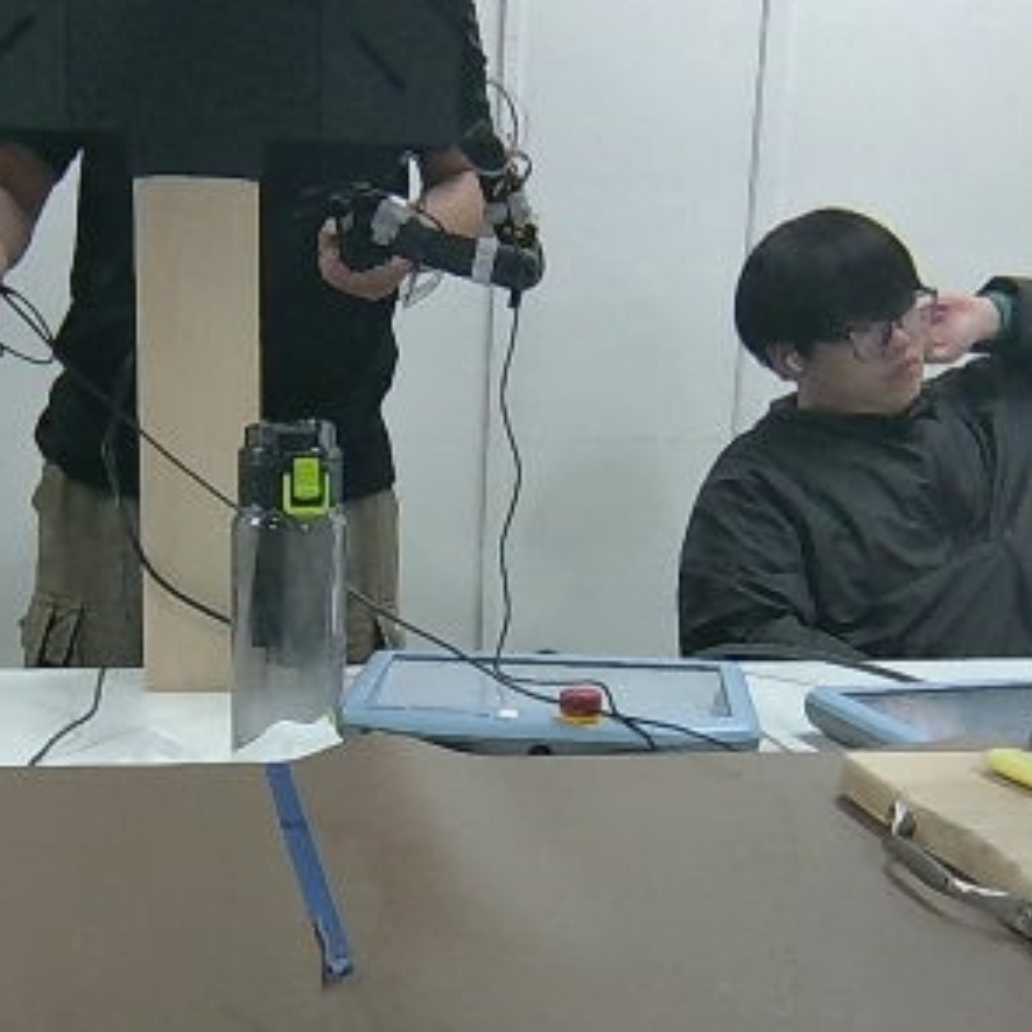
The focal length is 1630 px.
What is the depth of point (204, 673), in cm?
132.9
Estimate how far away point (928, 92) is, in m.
2.636
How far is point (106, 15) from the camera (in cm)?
119.0
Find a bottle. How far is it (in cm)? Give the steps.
Position in the image: (285, 519)
Endpoints: (288, 425), (288, 718)
Span in pixels = 718 - 425 = 293 px
Physical span ≈ 17.3 cm
Distance = focal length · physical span / span in pixels = 1630 · 17.3 / 293 = 96.2 cm
